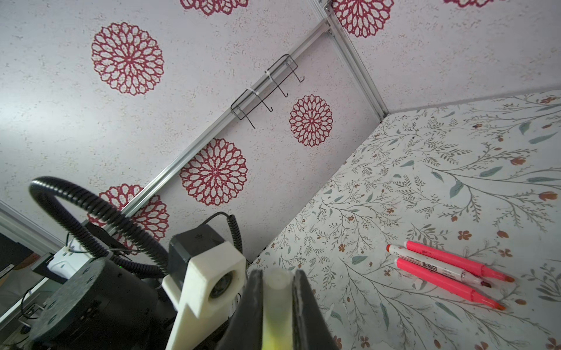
Straight-line distance, the pale translucent pen cap seen at [278, 303] to the white-barrelled pen seen at [434, 267]: 30.4 cm.
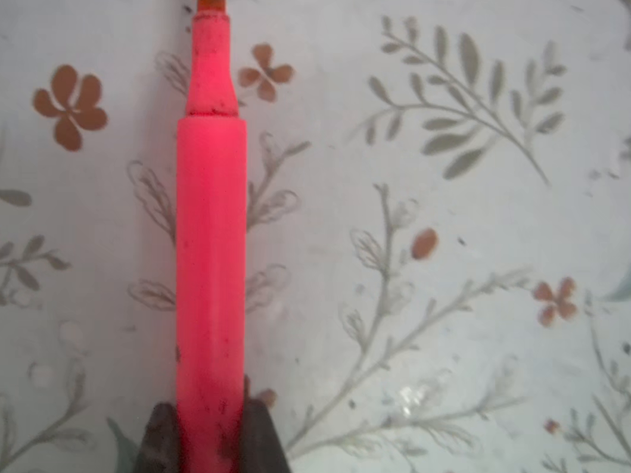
Straight-line distance, the surface at [553, 391] to the surface at [236, 65]: 11.4 cm.
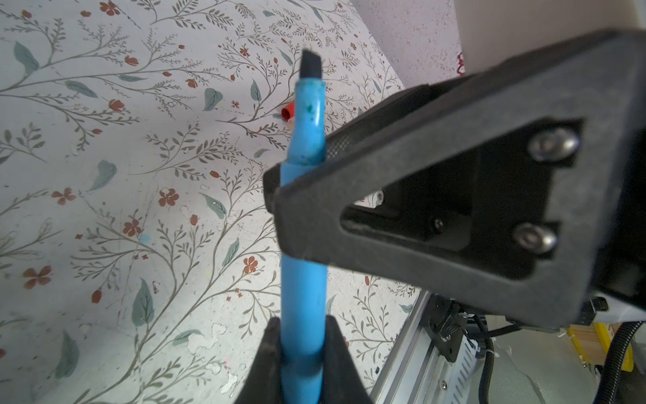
Straight-line distance, the surface at [189, 23] to the surface at [194, 43]: 3.0 cm.
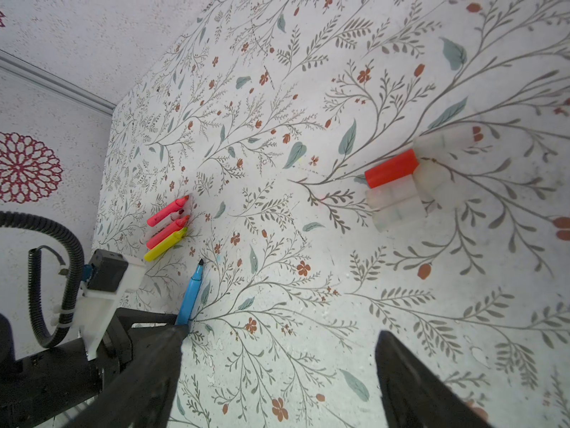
Straight-line distance, the blue pen seen at [190, 293] to the red cap seen at [390, 168]: 28.0 cm.
